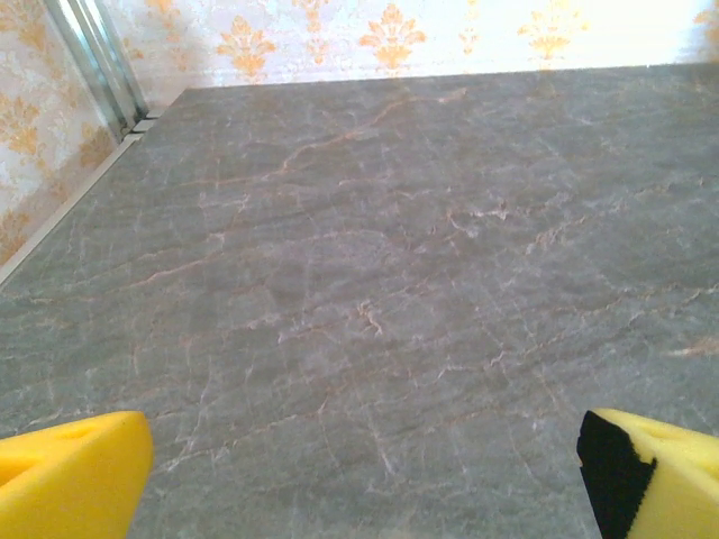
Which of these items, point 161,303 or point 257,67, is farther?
point 257,67

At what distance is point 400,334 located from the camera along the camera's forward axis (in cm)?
21.1

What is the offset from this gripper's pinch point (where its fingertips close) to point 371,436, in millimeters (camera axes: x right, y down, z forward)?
(6, 32, 83)

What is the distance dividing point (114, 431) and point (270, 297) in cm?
15.4

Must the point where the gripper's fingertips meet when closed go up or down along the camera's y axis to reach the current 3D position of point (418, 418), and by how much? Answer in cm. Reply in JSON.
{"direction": "down", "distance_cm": 2.6}

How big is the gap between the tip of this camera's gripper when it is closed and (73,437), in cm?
5.4

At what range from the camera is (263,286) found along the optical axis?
24.3cm

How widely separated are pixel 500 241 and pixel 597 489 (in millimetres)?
177

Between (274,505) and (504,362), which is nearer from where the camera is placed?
(274,505)

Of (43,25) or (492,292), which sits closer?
(492,292)

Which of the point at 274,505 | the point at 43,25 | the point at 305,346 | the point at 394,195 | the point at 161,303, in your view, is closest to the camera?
the point at 274,505

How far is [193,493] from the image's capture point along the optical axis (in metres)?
0.167

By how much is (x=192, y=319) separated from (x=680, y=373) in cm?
22.7

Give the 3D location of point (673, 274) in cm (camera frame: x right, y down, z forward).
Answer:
(16.1, 0.2, 22.1)

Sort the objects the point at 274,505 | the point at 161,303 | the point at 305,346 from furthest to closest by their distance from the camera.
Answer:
the point at 161,303
the point at 305,346
the point at 274,505

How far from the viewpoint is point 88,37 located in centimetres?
41.5

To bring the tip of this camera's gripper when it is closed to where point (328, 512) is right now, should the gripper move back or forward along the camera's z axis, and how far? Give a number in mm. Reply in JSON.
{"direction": "forward", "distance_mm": 64}

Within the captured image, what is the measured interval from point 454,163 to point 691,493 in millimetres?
273

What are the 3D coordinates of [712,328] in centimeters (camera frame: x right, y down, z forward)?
(16.1, 2.6, 19.7)

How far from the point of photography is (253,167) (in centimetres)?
33.6

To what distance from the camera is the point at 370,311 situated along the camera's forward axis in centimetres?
22.3

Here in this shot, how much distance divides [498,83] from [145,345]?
1.198 ft

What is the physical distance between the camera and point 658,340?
195 mm

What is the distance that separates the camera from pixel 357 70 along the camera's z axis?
43.3 cm

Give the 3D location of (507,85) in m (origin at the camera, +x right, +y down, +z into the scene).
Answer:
(0.139, -0.167, 0.397)

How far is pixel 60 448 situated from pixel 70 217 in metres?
0.289

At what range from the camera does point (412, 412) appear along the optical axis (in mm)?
182
